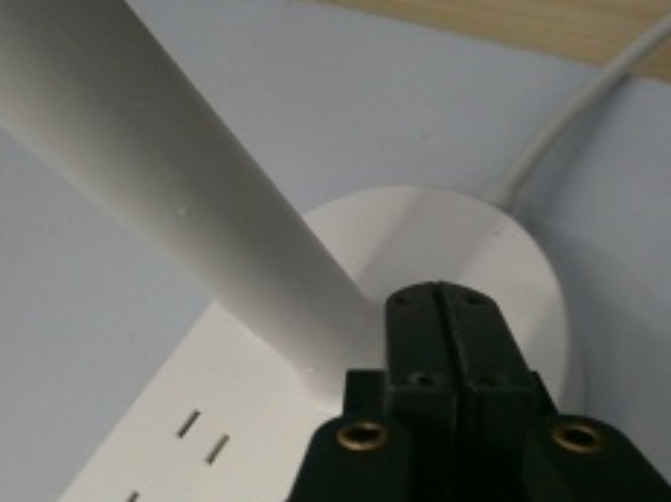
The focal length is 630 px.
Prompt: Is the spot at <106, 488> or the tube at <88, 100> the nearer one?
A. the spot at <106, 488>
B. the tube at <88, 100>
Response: B

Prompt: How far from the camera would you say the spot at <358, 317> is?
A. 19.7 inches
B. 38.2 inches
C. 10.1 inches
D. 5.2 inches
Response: D

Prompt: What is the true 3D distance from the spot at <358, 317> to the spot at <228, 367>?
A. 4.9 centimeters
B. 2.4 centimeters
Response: A

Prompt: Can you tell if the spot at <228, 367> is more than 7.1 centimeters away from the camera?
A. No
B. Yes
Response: B

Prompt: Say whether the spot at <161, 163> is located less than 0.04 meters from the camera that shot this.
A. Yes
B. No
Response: B

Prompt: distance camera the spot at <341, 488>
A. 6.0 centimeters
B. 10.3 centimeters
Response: A

